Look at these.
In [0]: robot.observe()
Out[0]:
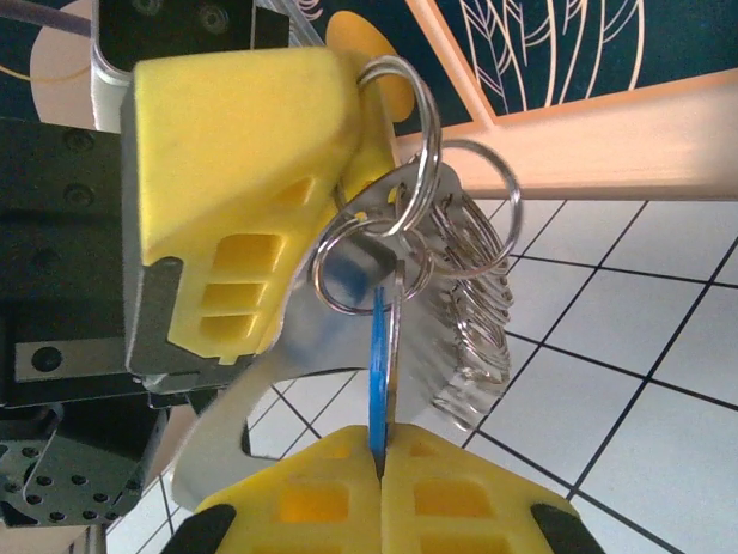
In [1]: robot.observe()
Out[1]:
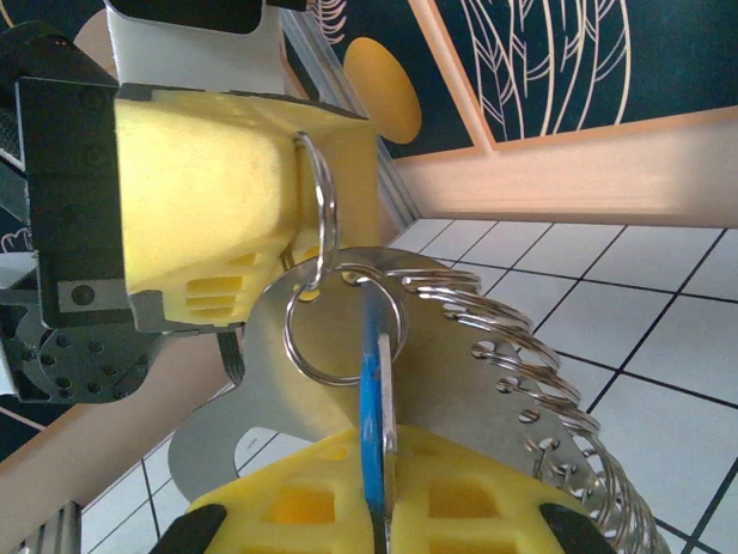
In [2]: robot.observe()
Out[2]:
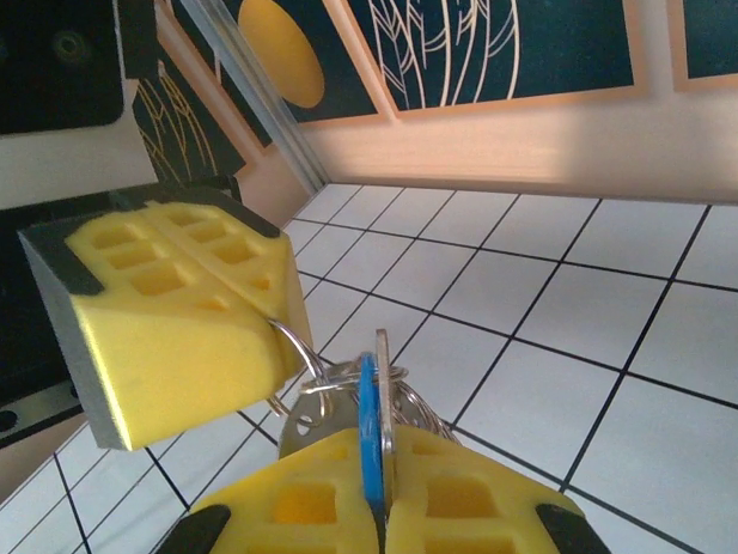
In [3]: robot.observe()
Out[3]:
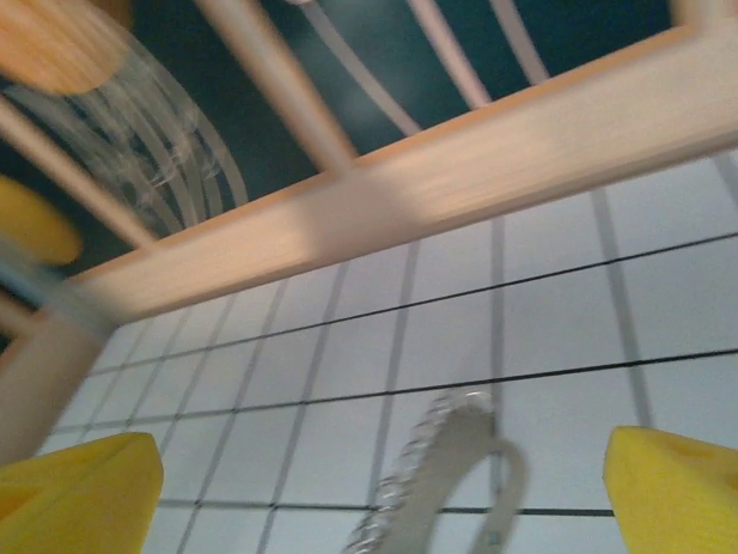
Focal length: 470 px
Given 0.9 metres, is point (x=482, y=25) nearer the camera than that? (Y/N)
Y
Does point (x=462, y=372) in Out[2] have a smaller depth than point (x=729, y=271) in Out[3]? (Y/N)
N
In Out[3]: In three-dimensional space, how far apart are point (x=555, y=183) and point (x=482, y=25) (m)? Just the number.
0.179
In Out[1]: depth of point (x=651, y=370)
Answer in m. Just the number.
0.374
